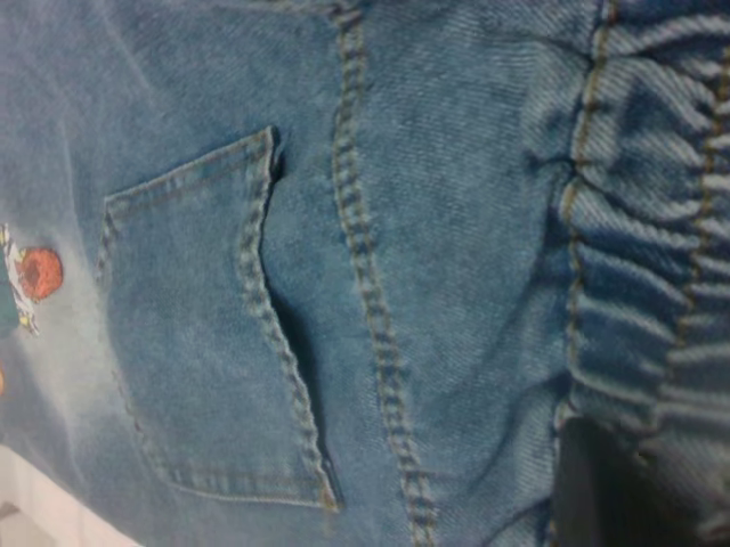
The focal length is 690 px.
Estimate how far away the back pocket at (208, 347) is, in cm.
22.8
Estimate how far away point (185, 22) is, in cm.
19.4
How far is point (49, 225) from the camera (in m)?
0.307
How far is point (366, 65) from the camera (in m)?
0.149
